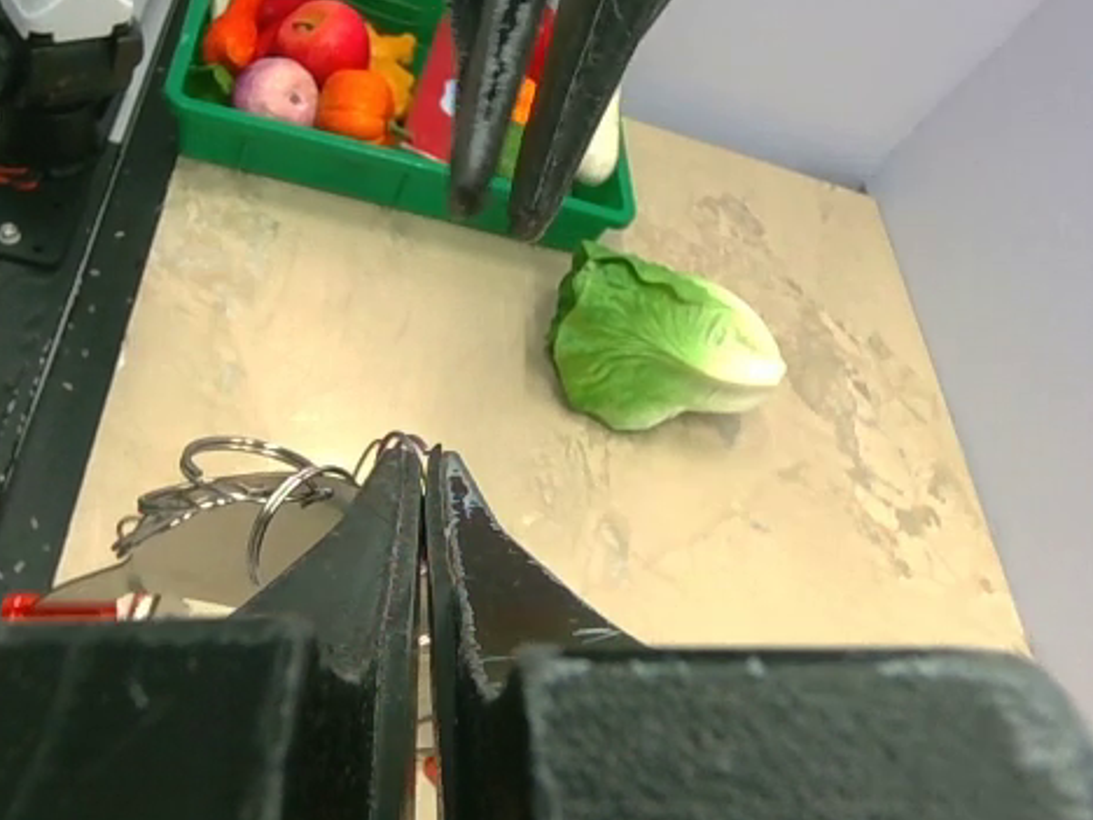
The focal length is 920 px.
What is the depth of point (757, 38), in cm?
87.5
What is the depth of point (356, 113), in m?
0.69
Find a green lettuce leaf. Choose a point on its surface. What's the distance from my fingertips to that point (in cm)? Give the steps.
Where the fingertips would meet: pixel (423, 470), depth ~ 14.9 cm
Green lettuce leaf: pixel (655, 344), depth ~ 64.5 cm
Forward = object depth - fingertip depth = 64.5 - 14.9 = 49.6 cm
Right of the fingertips ~ 15.8 cm
Down from the fingertips ~ -2.9 cm
Total distance = sqrt(forward**2 + right**2 + down**2) = sqrt(49.6**2 + 15.8**2 + (-2.9)**2) = 52.1 cm
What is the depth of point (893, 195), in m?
0.97
